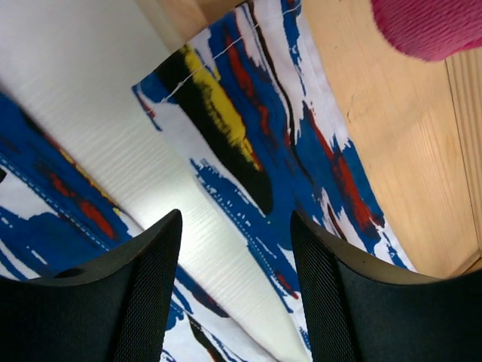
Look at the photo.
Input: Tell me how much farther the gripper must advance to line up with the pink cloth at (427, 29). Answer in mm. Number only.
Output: 5
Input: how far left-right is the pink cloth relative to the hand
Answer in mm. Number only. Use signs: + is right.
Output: 56
